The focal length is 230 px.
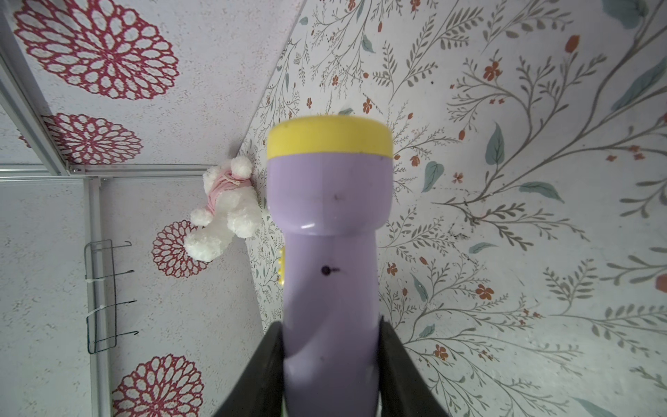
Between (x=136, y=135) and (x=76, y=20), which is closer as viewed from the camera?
(x=76, y=20)

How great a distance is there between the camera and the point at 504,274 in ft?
0.670

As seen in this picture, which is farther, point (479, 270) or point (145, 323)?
point (145, 323)

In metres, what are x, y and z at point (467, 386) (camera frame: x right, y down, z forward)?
(0.140, 0.175, 0.239)

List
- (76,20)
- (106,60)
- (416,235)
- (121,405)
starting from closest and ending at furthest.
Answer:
(416,235) → (76,20) → (106,60) → (121,405)

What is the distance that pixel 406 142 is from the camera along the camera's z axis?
26.8 cm

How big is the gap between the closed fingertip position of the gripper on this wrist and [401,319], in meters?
0.238

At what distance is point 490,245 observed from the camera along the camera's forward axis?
211 millimetres

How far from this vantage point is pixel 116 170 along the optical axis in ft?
2.210

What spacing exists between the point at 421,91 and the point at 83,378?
33.96 inches

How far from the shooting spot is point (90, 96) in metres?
0.472

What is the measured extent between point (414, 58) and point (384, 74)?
0.139ft

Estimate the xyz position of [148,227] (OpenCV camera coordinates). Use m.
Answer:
(-0.543, 0.064, 0.693)

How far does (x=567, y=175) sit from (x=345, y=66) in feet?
0.914

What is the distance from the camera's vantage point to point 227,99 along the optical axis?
0.587m

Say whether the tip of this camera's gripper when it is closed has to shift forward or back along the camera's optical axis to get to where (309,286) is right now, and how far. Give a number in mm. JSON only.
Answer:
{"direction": "back", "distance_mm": 18}

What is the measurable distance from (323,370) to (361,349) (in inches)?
0.54

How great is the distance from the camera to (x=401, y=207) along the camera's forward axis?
0.282m

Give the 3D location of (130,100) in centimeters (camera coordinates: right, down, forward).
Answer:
(-43.8, -21.0, 50.7)

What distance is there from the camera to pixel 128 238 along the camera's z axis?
0.658m

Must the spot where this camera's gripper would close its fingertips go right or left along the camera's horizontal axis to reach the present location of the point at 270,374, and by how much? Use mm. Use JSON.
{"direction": "left", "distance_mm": 19}

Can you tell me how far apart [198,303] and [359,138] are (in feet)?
2.644

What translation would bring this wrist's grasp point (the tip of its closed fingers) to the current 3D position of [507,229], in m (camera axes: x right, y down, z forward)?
(0.151, -0.030, 0.104)

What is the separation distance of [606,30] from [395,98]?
161 mm

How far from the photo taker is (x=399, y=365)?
0.231ft

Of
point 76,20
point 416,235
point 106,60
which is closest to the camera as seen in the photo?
point 416,235

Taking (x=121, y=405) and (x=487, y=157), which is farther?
(x=121, y=405)
